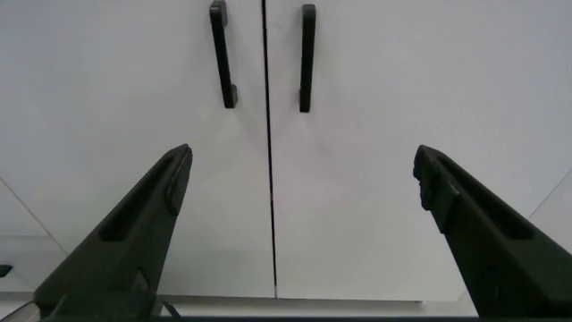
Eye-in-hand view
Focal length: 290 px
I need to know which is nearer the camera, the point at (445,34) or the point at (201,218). The point at (445,34).
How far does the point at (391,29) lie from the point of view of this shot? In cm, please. 23.2 cm.
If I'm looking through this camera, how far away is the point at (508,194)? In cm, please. 35.8 cm.
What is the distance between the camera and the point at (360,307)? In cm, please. 58.1 cm.
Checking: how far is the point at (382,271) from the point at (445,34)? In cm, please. 39.4 cm.
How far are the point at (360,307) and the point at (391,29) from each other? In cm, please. 53.2 cm.
